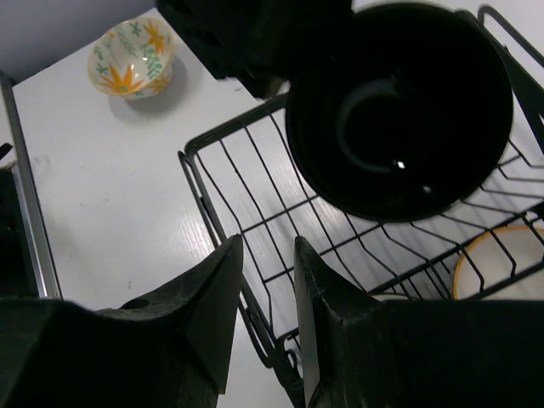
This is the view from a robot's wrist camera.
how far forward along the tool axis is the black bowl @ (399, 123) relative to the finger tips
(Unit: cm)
about 9 cm
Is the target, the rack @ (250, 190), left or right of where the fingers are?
left
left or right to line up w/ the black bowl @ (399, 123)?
right
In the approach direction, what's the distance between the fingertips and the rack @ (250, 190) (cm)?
about 18 cm
